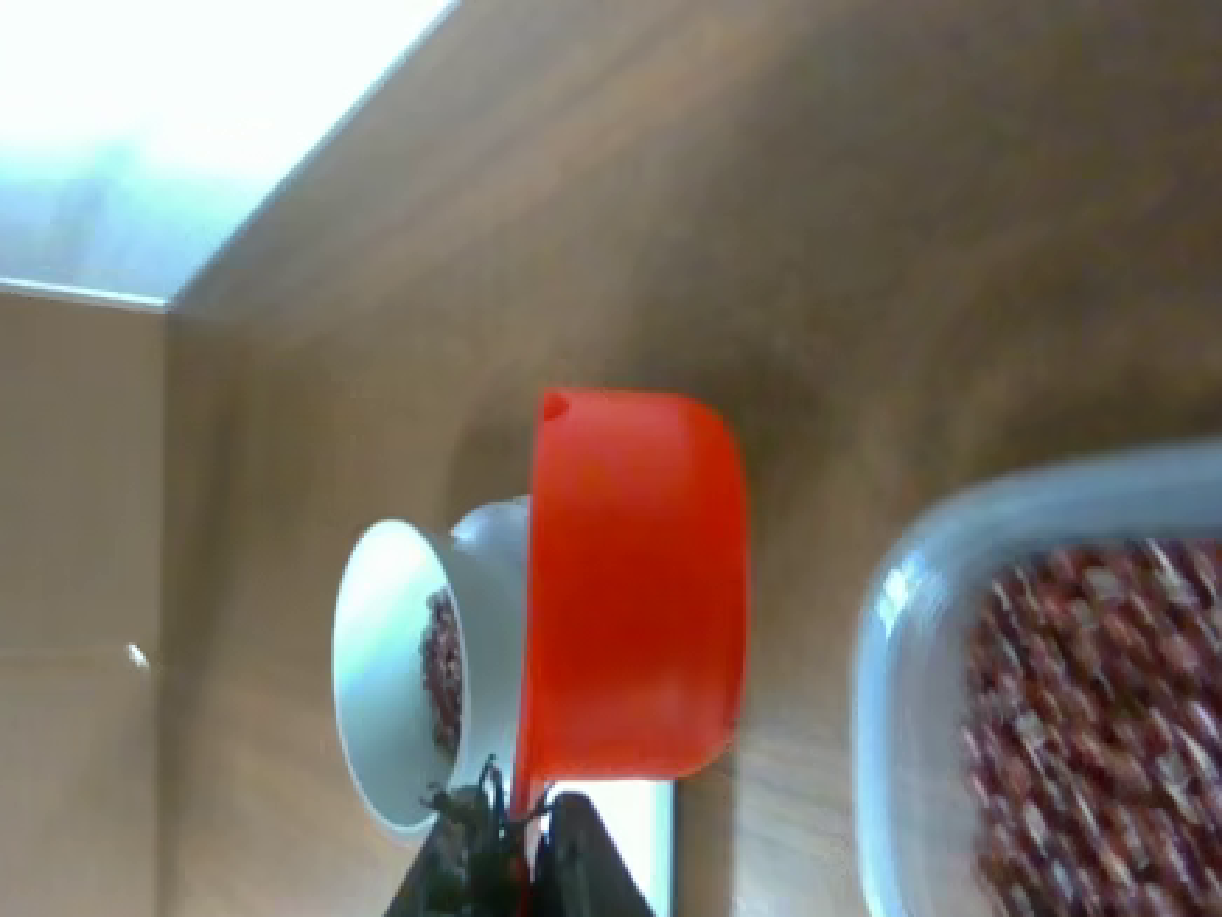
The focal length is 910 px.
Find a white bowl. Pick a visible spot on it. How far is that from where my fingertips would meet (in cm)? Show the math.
Where the fingertips would meet: at (534, 837), depth ≈ 9.5 cm
White bowl: at (379, 668), depth ≈ 40.9 cm
Ahead = object depth − fingertip depth = 40.9 − 9.5 = 31.4 cm
Right of the fingertips ≈ -7.0 cm
Down from the fingertips ≈ 4.0 cm
Distance = √(ahead² + right² + down²) = √(31.4² + (-7.0)² + 4.0²) = 32.4 cm
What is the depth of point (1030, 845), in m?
0.186
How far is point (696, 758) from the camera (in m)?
0.116
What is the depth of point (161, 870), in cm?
102.6
